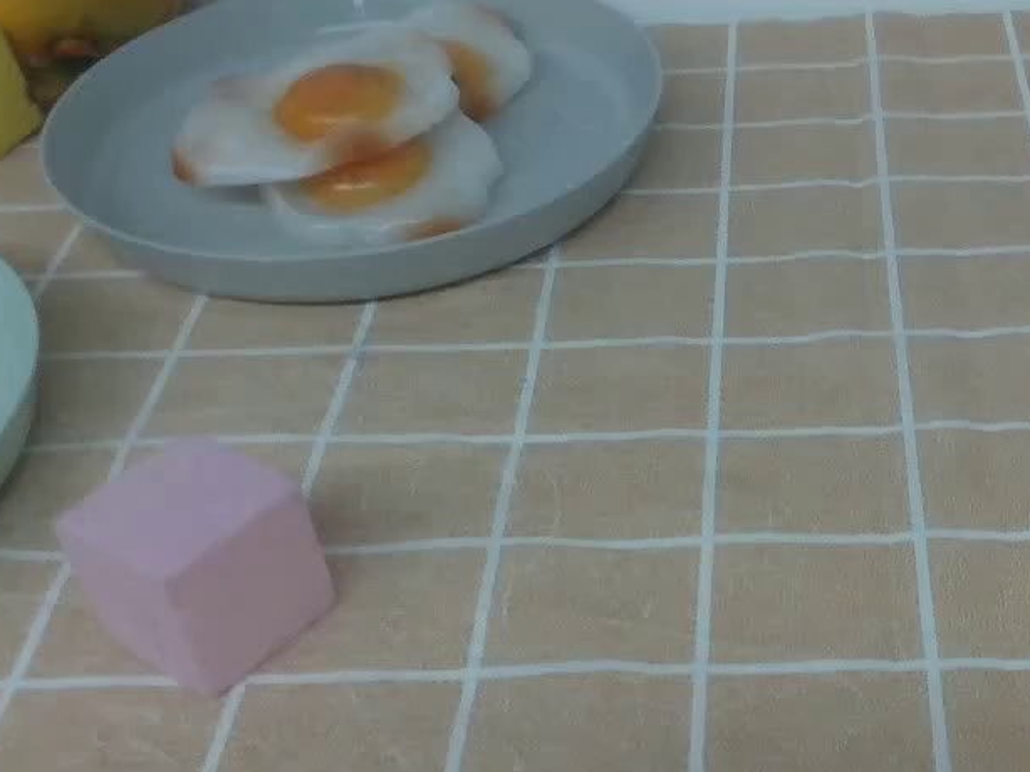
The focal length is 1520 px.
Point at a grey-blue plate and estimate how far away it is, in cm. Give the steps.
Position in the image: (198, 237)
Edges: (56, 189), (661, 85)
Span in the image = √((661 − 56)² + (189 − 85)²) = 614 px
Physical span ≈ 18.2 cm
Depth = focal length × physical span / span in the image = 1520 × 18.2 / 614 = 45.1 cm
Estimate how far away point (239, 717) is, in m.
0.311
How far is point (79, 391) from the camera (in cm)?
39.7
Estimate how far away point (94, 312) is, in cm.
42.5
